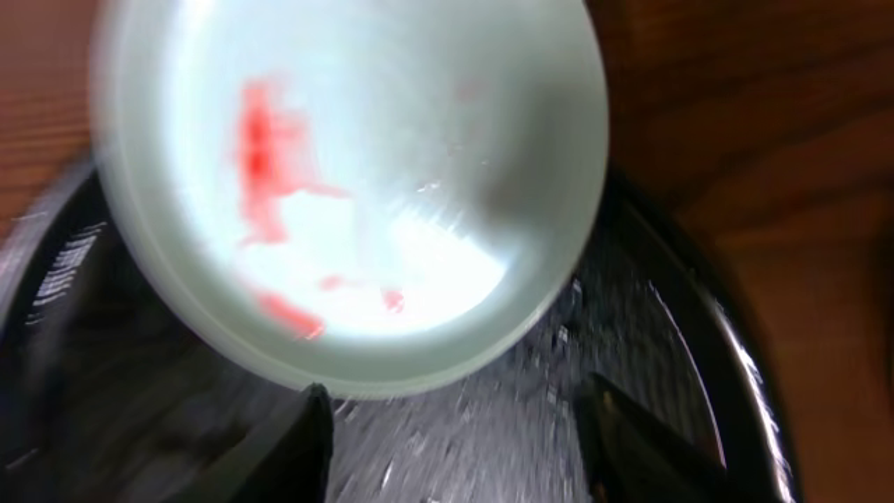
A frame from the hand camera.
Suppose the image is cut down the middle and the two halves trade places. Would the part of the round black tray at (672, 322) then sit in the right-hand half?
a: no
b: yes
a
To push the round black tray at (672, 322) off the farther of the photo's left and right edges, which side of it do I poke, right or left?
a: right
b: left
a
